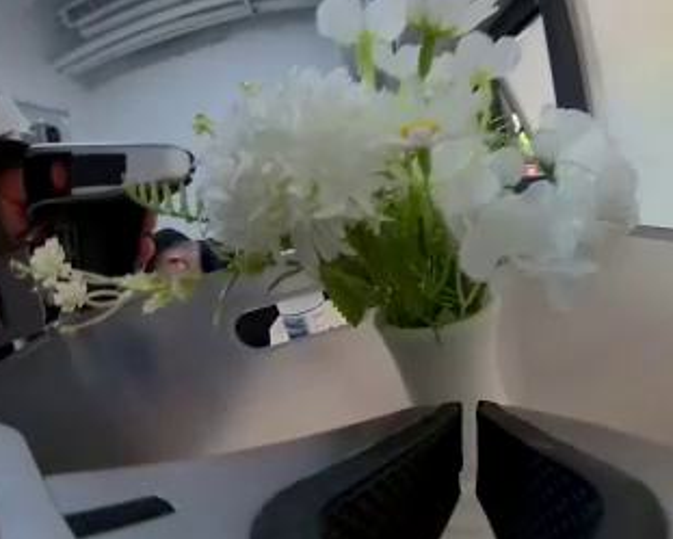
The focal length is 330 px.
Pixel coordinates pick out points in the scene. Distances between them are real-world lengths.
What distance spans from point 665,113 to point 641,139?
12.3 cm

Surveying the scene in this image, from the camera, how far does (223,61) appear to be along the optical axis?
2.728 meters

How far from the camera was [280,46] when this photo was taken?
103.16 inches

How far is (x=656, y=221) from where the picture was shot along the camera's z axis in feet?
2.082

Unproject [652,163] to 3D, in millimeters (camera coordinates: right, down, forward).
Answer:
(858, -301, 594)

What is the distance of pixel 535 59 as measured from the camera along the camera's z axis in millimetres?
1078

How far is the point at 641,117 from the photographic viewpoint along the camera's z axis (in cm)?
58.9

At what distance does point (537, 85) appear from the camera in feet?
3.775

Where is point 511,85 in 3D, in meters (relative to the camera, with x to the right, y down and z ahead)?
(0.871, -1.005, 1.412)

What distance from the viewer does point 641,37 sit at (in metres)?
0.491

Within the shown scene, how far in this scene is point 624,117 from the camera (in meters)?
0.660

